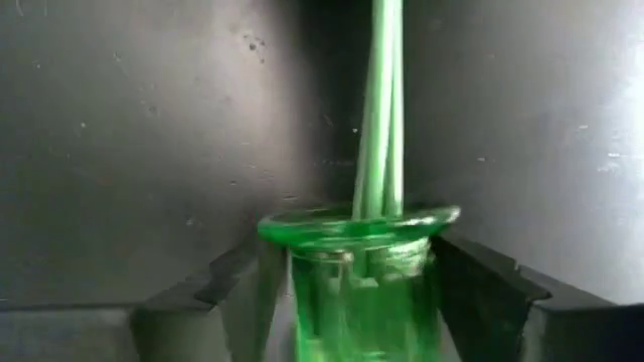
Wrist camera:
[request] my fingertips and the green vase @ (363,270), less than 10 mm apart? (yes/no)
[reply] No.
